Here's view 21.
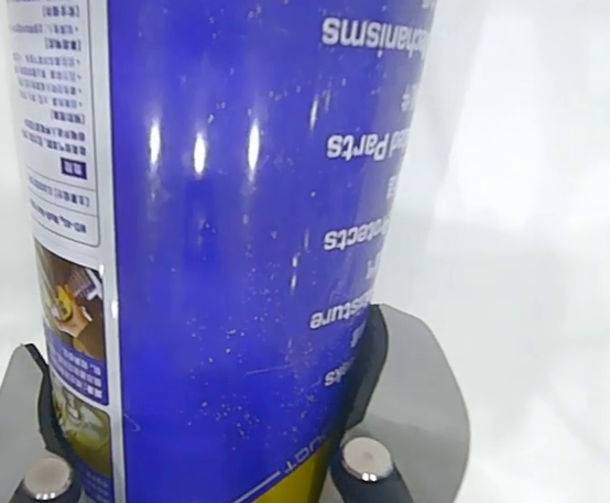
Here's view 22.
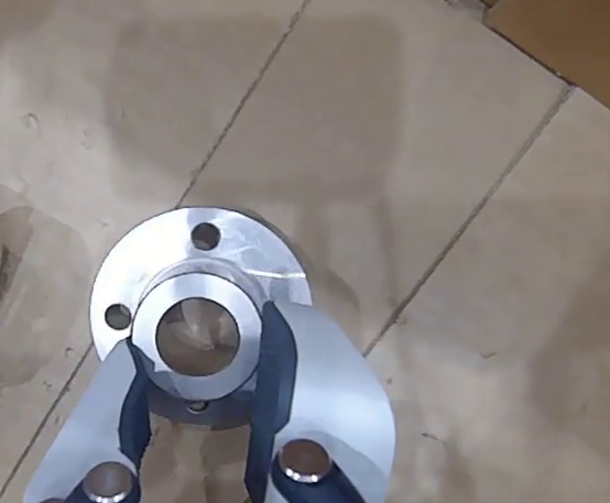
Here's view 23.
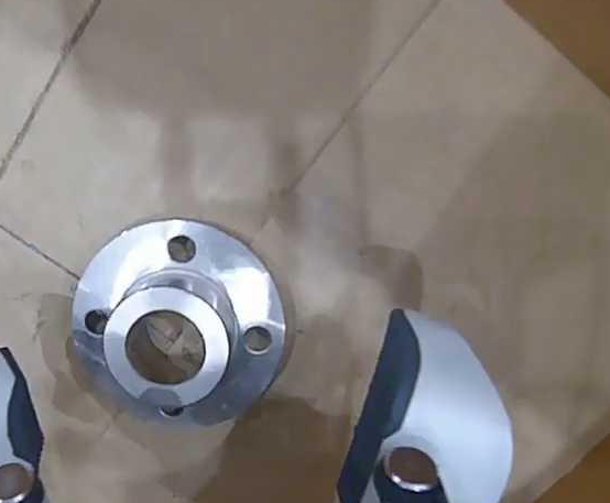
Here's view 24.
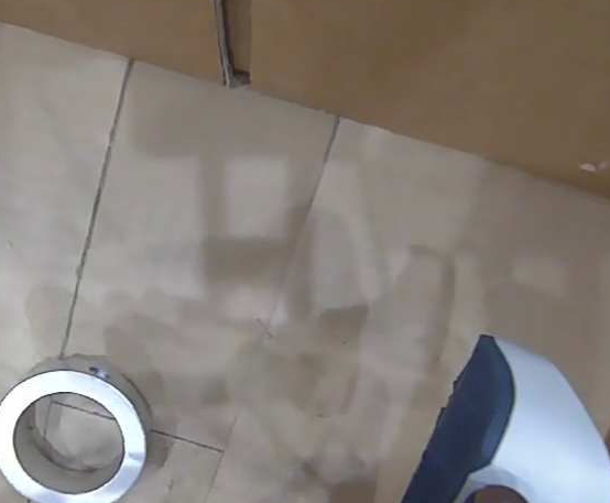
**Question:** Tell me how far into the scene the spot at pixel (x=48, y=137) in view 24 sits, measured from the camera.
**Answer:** ~0.166 meters

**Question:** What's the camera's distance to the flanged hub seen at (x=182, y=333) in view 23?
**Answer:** ~0.142 meters

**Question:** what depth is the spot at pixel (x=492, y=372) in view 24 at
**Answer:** ~0.094 meters

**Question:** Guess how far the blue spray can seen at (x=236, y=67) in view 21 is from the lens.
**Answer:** ~0.064 meters

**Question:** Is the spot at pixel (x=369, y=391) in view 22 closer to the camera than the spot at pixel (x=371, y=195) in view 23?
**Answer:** Yes

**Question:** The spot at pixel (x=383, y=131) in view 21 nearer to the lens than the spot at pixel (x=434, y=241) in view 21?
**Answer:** Yes

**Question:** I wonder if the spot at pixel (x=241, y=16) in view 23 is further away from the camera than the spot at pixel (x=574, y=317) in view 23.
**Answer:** No

